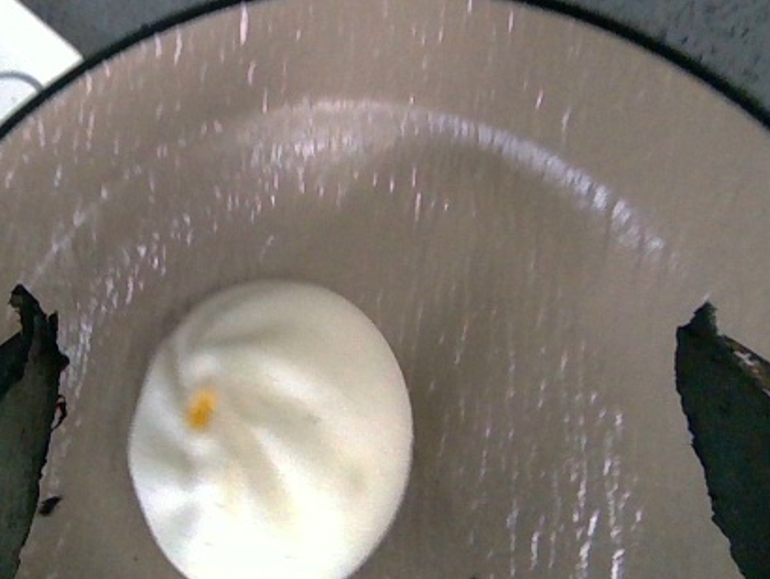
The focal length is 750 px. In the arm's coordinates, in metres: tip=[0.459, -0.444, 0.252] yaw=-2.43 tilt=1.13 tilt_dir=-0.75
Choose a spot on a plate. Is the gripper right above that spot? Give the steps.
Plate: at (526, 190)
Where the gripper would land: (387, 447)
Offset right in the image ~ 0.034 m
Offset up in the image ~ 0.054 m
Image right, in the arm's axes = (cos(yaw), sin(yaw)) = (cos(-2.43), sin(-2.43)) = (-0.757, -0.653)
Image up, in the arm's axes = (-sin(yaw), cos(yaw)) = (0.653, -0.757)
Move = offset right * image right + offset up * image up = 0.034 * (-0.757, -0.653) + 0.054 * (0.653, -0.757) = (0.010, -0.063) m
Target = tip + move = (0.459, -0.444) + (0.010, -0.063) = (0.469, -0.507) m
Distance to move = sqrt(0.010**2 + (-0.063)**2) = 0.064 m
Lined up (within 0.02 m)? 0.064 >= 0.02, so no
